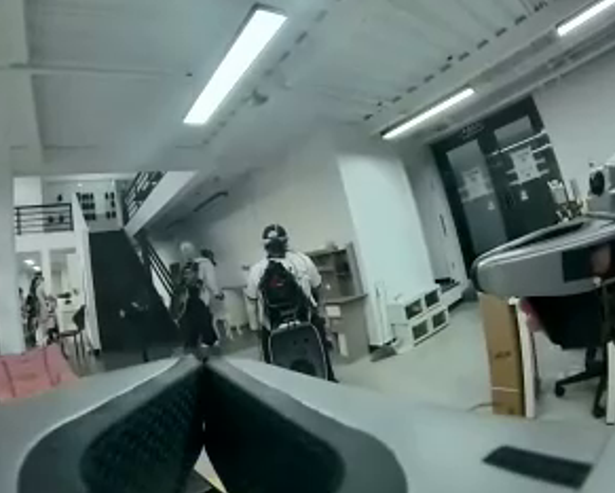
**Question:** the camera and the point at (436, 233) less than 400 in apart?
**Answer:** Yep

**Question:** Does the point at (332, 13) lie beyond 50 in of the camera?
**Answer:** Yep

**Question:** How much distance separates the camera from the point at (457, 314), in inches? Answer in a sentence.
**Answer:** Along the camera's viewing axis, the point at (457, 314) is 193.8 in out.

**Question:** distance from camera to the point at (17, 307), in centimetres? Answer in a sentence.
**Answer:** From the viewpoint of this photo, the point at (17, 307) is 221.4 cm away.

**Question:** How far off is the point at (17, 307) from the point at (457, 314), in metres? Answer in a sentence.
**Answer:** The direct distance between the point at (457, 314) and the point at (17, 307) works out to 5.590 m.

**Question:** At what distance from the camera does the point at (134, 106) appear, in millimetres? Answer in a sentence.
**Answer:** In this image, the depth of the point at (134, 106) is roughly 2444 mm.

